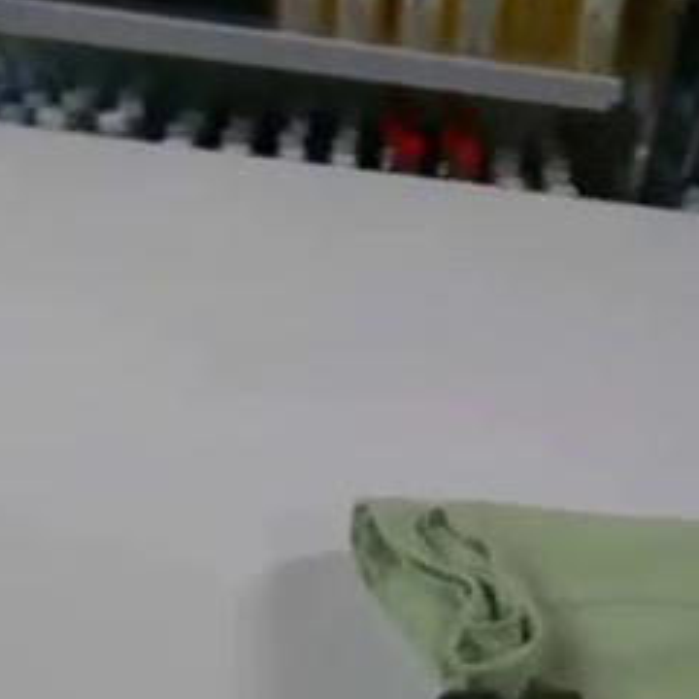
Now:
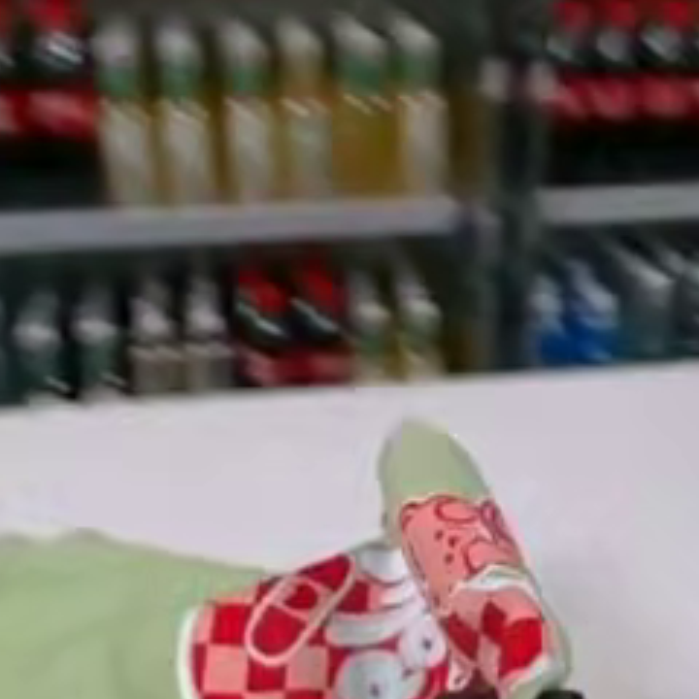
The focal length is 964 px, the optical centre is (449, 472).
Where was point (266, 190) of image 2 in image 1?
[430, 39]
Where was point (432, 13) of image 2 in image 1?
out of view
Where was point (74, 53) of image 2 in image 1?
out of view
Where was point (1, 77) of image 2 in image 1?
out of view
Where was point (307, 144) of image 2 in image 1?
out of view
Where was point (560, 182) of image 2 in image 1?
out of view
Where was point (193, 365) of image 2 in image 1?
hidden
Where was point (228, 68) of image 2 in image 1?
out of view
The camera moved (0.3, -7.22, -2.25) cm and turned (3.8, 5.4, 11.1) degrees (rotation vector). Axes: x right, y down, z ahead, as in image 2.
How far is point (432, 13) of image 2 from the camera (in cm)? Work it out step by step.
In image 1: out of view, so can't triangulate
Depth ≈ 126.8 cm
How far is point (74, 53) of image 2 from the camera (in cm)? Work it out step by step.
In image 1: out of view, so can't triangulate
Depth ≈ 110.6 cm
